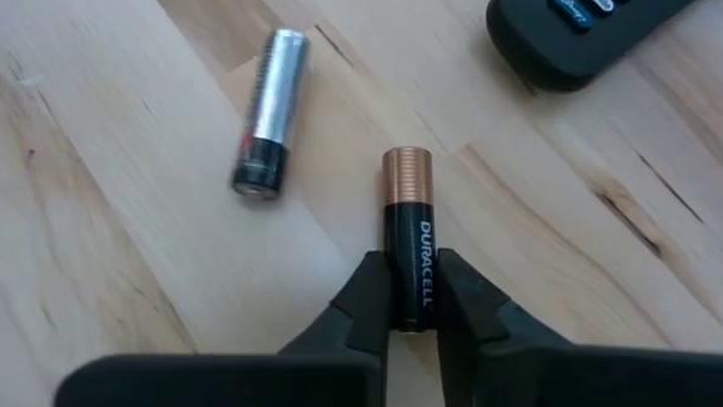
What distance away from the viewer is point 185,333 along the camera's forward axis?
0.103 meters

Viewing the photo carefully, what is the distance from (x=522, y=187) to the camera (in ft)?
0.413

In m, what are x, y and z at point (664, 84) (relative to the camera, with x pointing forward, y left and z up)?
(0.144, -0.108, 0.043)

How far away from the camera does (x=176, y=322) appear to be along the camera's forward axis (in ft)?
0.339

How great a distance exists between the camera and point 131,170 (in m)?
0.112

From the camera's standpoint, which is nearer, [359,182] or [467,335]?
[467,335]

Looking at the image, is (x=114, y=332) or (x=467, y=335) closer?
(x=467, y=335)

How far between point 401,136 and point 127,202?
81mm

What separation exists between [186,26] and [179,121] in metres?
0.033

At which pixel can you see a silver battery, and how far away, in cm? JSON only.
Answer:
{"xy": [267, 110], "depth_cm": 10.9}

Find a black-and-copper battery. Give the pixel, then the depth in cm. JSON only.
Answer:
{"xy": [410, 231], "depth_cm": 10.2}

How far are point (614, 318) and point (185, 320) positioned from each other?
0.397ft

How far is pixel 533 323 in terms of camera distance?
0.067 m

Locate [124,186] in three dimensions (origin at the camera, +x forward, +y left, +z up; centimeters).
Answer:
(11.1, 6.6, 0.5)

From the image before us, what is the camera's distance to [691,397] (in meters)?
0.034

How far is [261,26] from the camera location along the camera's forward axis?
12.9 centimetres

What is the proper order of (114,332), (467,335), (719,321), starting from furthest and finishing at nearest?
1. (719,321)
2. (114,332)
3. (467,335)

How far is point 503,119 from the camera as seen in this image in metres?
0.131
